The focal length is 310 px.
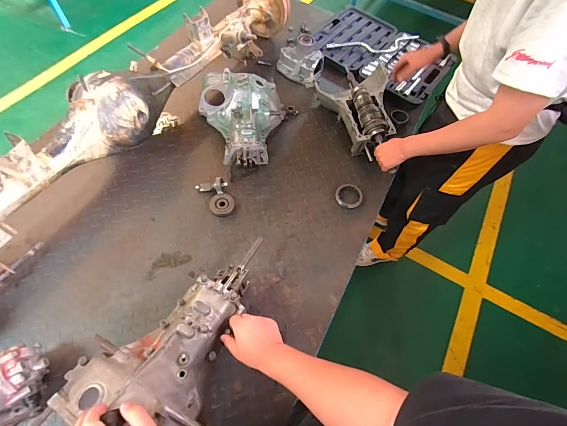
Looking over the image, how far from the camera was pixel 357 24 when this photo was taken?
1.45m

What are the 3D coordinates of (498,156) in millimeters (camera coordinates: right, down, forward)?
(612, -161, 870)

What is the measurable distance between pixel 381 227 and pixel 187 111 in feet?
3.92

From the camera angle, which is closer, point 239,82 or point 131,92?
point 131,92

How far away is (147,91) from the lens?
0.95 m

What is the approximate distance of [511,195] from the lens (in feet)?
6.99

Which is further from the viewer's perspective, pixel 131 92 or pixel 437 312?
pixel 437 312

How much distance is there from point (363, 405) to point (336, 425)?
0.06 m

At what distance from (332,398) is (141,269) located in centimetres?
62.8

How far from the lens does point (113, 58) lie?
234.4 centimetres

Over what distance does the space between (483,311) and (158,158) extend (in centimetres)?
178.8

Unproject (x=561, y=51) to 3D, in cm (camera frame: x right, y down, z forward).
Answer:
(46.4, -26.9, 51.1)

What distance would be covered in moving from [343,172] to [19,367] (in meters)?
0.97

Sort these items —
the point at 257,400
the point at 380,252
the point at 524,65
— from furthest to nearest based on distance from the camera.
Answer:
1. the point at 380,252
2. the point at 257,400
3. the point at 524,65

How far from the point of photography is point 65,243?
85.3 cm

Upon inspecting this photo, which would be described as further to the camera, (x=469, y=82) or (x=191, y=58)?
(x=191, y=58)

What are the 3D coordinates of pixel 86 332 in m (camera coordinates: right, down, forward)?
(-0.488, 0.295, 0.759)

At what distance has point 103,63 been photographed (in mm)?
2316

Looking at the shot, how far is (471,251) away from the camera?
1.86 m

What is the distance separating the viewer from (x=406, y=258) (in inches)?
66.88

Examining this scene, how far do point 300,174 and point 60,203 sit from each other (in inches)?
29.22

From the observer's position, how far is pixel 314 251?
893mm

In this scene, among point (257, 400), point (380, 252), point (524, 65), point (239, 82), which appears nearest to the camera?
point (524, 65)
